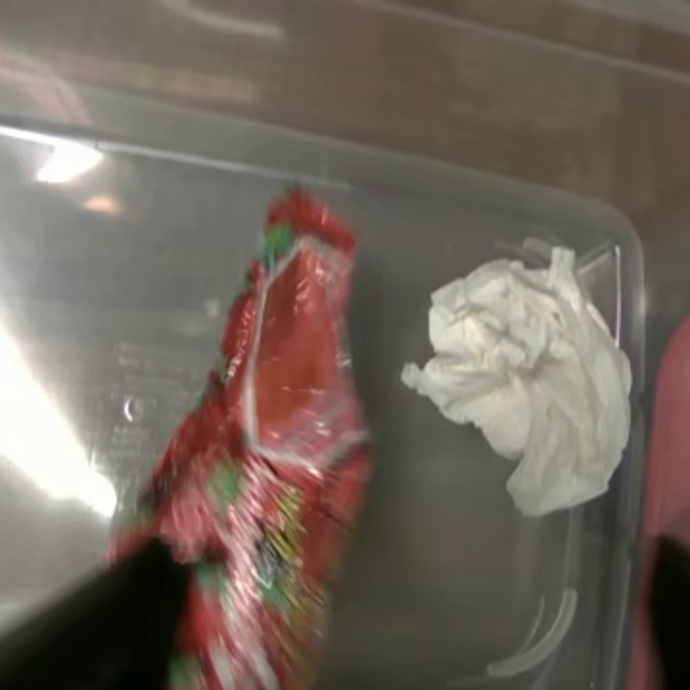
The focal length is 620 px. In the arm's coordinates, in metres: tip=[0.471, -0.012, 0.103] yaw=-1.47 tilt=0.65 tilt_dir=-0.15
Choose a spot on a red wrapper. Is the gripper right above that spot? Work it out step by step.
Red wrapper: at (255, 485)
Spot straight below the gripper: (352, 508)
Gap right in the image: about -0.026 m
Gap up in the image: about 0.010 m
Image right, in the arm's axes = (cos(yaw), sin(yaw)) = (cos(-1.47), sin(-1.47)) = (0.101, -0.995)
Image up, in the arm's axes = (-sin(yaw), cos(yaw)) = (0.995, 0.101)
Move = gap right * image right + gap up * image up = -0.026 * (0.101, -0.995) + 0.010 * (0.995, 0.101) = (0.007, 0.027) m
Goal = tip + move = (0.471, -0.012) + (0.007, 0.027) = (0.478, 0.015) m
Length of the move = sqrt(0.007^2 + 0.027^2) = 0.028 m
Lined up (within 0.02 m)? 0.028 >= 0.02, so no
